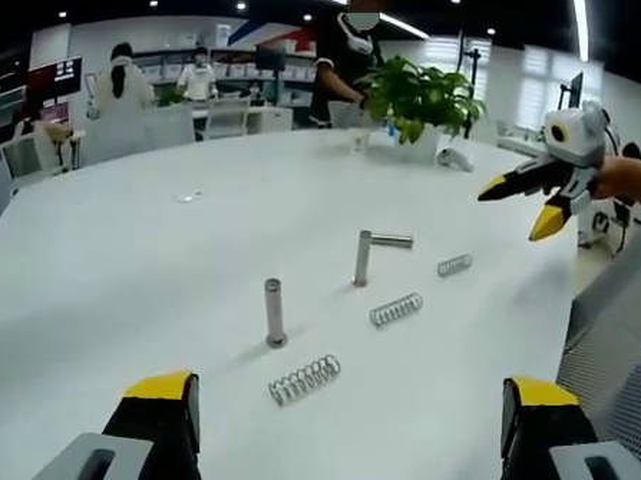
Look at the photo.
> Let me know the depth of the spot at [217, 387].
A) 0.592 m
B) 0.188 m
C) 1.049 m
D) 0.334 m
B)
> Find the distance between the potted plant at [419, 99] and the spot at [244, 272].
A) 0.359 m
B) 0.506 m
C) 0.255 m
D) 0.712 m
D)
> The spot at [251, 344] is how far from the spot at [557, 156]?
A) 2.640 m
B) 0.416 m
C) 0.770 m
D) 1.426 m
B)
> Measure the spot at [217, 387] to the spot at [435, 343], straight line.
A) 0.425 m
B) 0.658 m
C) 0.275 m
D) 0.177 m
D)
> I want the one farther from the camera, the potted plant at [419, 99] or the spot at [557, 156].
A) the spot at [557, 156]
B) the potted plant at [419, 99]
B)
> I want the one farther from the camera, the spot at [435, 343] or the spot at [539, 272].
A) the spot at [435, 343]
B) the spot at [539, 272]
B)
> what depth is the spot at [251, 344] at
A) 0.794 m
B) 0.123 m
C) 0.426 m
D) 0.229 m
D)
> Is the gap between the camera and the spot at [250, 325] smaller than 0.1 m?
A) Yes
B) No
B)
